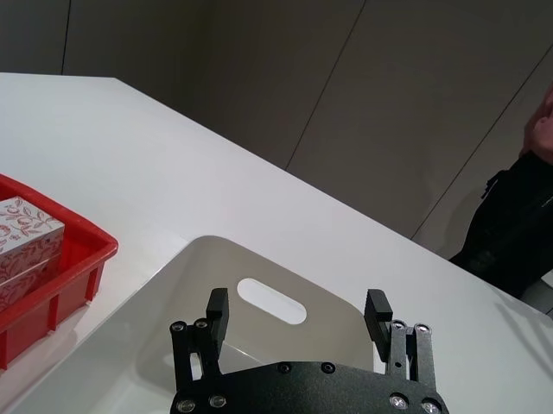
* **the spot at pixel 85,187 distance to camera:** 23.1 in
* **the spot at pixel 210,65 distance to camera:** 145.8 in
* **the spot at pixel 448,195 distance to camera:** 138.0 in
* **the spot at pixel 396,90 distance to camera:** 126.3 in
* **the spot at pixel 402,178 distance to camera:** 141.4 in
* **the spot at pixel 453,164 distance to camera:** 132.0 in
